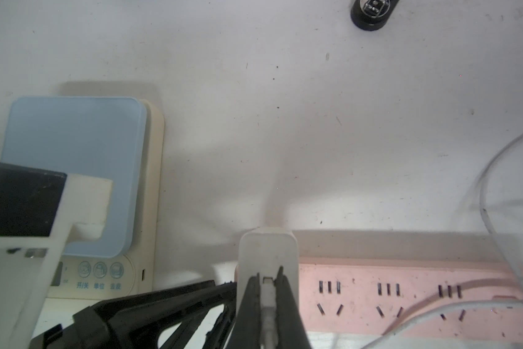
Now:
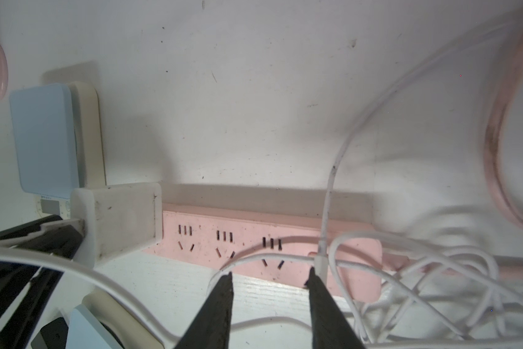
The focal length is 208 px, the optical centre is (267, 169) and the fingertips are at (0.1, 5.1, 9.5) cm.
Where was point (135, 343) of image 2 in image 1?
out of view
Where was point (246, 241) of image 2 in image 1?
[418, 292]
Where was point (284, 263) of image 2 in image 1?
[465, 313]
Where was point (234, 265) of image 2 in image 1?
[414, 325]
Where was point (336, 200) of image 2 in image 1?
[476, 243]
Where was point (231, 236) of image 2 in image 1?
[398, 288]
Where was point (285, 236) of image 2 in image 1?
[465, 282]
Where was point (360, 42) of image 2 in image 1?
[478, 111]
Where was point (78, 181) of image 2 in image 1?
[132, 228]
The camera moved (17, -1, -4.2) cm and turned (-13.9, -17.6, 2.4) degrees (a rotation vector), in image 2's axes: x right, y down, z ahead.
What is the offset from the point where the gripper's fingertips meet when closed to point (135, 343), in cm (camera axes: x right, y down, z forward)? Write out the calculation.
Same point in image 1: out of view, so can't triangulate
Estimated depth ≈ 24.8 cm
Right of the camera ≈ -15.7 cm
Down from the camera ≈ 19.4 cm
From the fingertips = (right, down, depth) - fingertips = (-15.7, 19.4, 24.8) - (0.1, 5.1, 9.5) = (-15.8, 14.3, 15.3) cm
Would the fingertips close on that exact spot? no
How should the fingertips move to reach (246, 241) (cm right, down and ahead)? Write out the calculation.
Same point in image 1: (418, 292)
Lens distortion: small
With the camera's turn undone = (418, 292) rotated by (13.9, 17.6, -2.4) degrees = (523, 250)
Disparity in x = 523 - 246 = 277 px
Pixels from centre = 523 - 267 = 256 px
Depth = (focal length · move right - pixels from centre · move ahead) / disparity = (208 · 17 - 256 · (-4.2)) / 277 = (3536 - (-1075.2)) / 277 = 4611.2 / 277 = 16.6 cm
Right of the camera ≈ -1.6 cm
Down from the camera ≈ 5.4 cm
From the fingertips = (right, down, depth) - fingertips = (-1.6, 5.4, 16.6) - (0.1, 5.1, 9.5) = (-1.7, 0.3, 7.1) cm
Would the fingertips close on that exact spot? no
